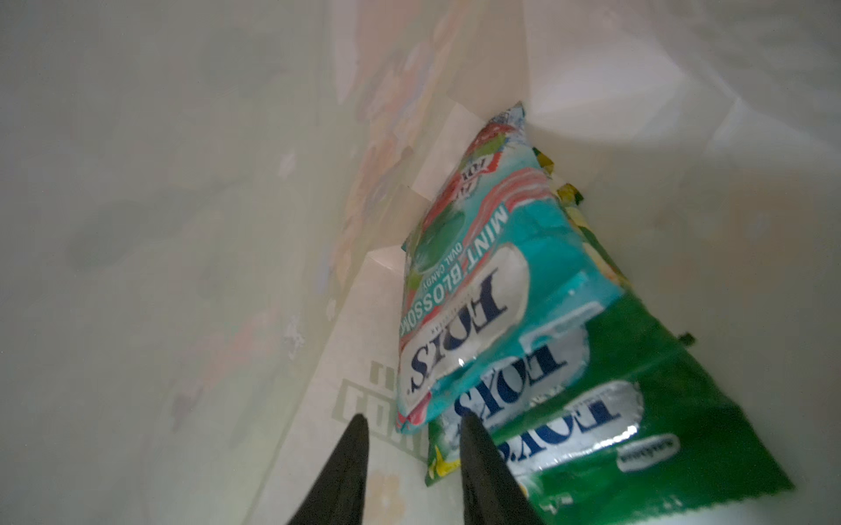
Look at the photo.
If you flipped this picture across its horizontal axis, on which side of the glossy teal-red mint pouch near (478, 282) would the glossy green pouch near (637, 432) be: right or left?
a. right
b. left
a
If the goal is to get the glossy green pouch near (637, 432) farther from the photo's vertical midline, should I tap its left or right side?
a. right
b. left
b
